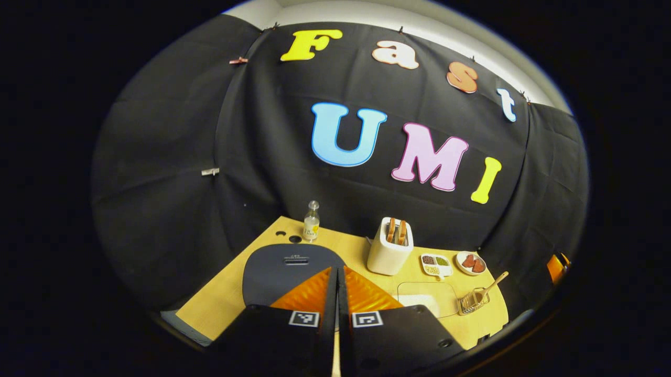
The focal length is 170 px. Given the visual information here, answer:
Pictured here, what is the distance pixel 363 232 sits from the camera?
0.835 metres

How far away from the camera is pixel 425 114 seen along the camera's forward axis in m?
0.598

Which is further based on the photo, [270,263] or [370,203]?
[370,203]

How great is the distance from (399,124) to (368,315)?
2.462 feet

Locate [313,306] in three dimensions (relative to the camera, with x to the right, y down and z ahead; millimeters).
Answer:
(-14, 79, 78)

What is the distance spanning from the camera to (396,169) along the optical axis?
2.350 ft

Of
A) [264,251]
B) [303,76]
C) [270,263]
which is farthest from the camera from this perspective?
[303,76]

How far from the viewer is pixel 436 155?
0.656m

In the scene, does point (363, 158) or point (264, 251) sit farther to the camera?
point (363, 158)

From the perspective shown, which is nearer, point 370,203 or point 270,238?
point 270,238

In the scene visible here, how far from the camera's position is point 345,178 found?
75.6cm

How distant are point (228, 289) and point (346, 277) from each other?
475 millimetres

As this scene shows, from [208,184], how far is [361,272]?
34.46 inches

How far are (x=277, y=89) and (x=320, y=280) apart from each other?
890 millimetres

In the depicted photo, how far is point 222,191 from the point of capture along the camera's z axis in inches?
30.56

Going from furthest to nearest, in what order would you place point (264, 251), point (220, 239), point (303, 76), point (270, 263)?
point (220, 239), point (303, 76), point (264, 251), point (270, 263)

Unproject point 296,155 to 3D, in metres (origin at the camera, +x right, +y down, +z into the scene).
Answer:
(-0.183, -0.188, 0.742)

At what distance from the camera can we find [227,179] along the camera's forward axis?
0.775 m

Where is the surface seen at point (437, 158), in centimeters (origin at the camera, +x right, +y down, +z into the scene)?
(46.9, -16.9, 66.1)

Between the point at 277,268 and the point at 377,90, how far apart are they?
0.811m

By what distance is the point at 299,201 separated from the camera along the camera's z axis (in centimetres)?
80.0

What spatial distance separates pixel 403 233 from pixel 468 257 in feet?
1.774

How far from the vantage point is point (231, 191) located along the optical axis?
80.3 cm
